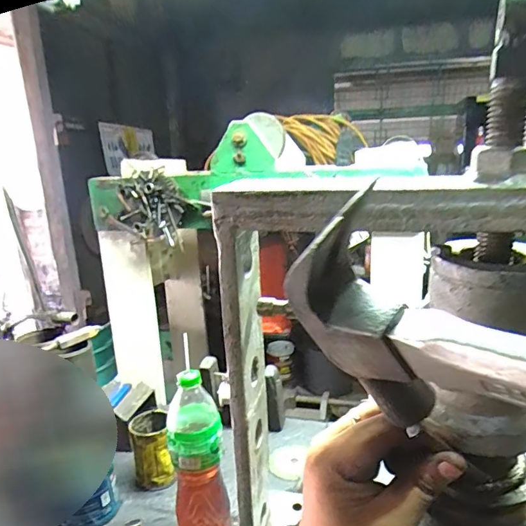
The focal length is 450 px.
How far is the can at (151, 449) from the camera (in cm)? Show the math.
Endpoints: (145, 411), (157, 490)
Actual span ≈ 14.2 cm
Span in the image = √((157 − 145)² + (490 − 411)²) = 80 px
Distance = focal length × actual span ÷ span in the image = 450 × 14.2 ÷ 80 = 79.9 cm
